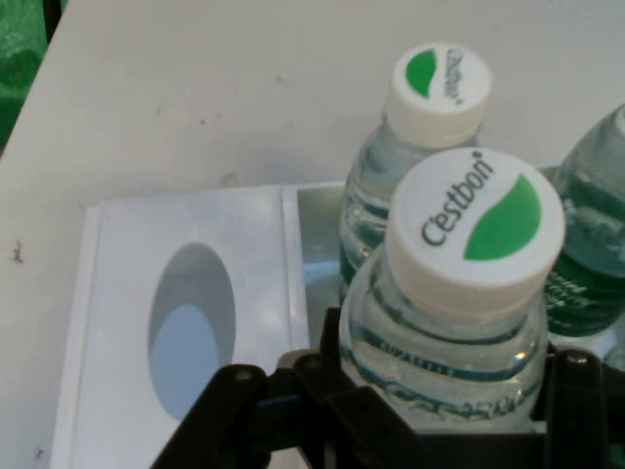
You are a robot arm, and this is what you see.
Q: Looking at this photo, would you say point (462, 69) is nearer to the camera than point (382, 369)? Write 1 for yes and 0 for no.
A: 0
Q: What's the distance to point (432, 18) from the camera position? Reply in plain English.
A: Relative to the camera, point (432, 18) sits at a depth of 19.6 in.
Q: Depth estimate for point (397, 77), please. Reply in plain English.
A: Relative to the camera, point (397, 77) sits at a depth of 7.3 in.
Q: how far away is point (561, 109) from the camera in this shot
Reply in plain English.
A: The photo places point (561, 109) at a depth of 17.2 in.
Q: How far is it from point (382, 369) over to point (397, 77)? Reply in plain English.
A: Point (382, 369) and point (397, 77) sit about 3.6 in from each other.
Q: please estimate depth for point (5, 76)
Reply in plain English.
A: Point (5, 76) is at a depth of 23.2 in.
Q: I want to know how far point (58, 126) is from the camera. Reply in plain English.
A: Point (58, 126) has a depth from the camera of 17.6 in.
Q: In the actual world, point (58, 126) is how far from point (462, 69)? Reply in plain English.
A: The distance of point (58, 126) from point (462, 69) is about 13.9 in.
